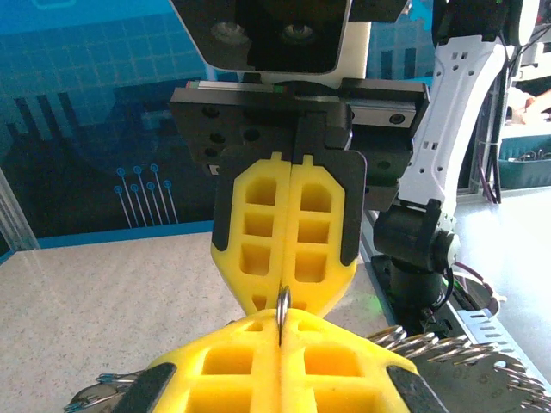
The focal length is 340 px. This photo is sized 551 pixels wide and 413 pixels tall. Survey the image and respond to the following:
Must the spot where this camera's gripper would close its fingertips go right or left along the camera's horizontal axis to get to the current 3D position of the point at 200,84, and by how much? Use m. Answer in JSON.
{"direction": "left", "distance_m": 0.031}

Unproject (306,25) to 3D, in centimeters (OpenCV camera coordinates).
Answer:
(0.8, -4.8, 8.8)

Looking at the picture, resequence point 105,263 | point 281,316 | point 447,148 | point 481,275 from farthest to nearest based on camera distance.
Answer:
point 105,263
point 481,275
point 447,148
point 281,316

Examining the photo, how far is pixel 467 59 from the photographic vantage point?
0.358 m

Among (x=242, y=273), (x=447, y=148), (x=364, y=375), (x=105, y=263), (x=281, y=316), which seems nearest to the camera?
(x=364, y=375)

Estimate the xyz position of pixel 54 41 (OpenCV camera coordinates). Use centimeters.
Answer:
(-39.7, -29.6, 59.6)

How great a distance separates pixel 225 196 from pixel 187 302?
1.408ft

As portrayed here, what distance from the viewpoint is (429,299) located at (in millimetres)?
410

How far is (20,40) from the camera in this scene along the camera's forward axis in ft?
1.955

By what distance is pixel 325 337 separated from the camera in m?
0.074

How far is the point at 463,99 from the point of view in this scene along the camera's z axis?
1.167 feet

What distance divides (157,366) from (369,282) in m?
0.465

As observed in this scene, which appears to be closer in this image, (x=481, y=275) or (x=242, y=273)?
(x=242, y=273)

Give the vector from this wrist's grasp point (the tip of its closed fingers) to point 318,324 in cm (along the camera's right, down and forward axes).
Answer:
(0.9, -0.6, -1.2)

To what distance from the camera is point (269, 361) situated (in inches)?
2.56

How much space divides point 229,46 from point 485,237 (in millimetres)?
598

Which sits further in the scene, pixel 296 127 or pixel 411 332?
pixel 411 332

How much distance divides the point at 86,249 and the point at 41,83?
0.330m

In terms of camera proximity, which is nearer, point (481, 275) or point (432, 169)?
point (432, 169)

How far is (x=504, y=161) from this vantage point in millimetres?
658

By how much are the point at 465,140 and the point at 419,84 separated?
28.4 cm

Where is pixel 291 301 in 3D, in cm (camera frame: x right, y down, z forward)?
(0.5, 3.1, 10.9)

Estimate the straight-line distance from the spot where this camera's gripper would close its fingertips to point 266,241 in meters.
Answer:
0.030

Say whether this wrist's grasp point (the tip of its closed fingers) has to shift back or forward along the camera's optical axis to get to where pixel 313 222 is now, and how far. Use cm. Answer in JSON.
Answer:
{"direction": "forward", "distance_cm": 2.1}

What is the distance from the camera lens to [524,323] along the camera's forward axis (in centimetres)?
39.7

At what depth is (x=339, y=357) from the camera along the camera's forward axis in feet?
0.235

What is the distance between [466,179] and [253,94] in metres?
0.688
